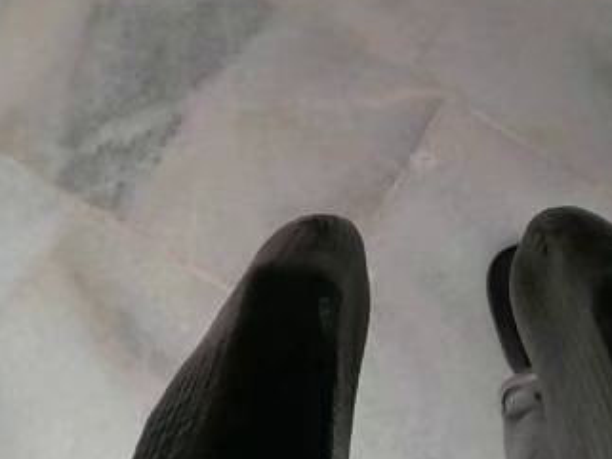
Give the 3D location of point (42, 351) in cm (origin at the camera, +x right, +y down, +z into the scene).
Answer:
(-24.1, 11.2, 75.3)

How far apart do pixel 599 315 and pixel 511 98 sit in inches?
24.12

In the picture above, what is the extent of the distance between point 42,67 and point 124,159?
12.6 cm

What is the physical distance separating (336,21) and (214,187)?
186 mm

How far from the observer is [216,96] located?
0.72 m

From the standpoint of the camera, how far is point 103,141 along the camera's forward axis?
74.4 centimetres

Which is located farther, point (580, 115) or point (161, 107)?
point (161, 107)

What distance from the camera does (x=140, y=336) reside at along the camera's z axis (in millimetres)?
729

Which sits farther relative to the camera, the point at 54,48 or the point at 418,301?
the point at 54,48

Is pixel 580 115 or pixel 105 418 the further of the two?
pixel 105 418

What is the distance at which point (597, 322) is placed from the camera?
0.07m

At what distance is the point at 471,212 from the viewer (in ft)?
2.15

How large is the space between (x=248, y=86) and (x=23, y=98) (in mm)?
225

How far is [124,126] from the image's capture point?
739mm

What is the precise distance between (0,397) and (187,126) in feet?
1.01

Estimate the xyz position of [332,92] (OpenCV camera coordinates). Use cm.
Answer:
(2.4, -12.3, 69.0)

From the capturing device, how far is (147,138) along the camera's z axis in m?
0.73

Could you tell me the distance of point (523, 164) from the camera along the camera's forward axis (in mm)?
647

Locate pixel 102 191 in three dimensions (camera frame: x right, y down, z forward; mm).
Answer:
(-188, -36, 743)

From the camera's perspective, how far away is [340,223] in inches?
3.96

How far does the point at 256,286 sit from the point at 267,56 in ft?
2.13
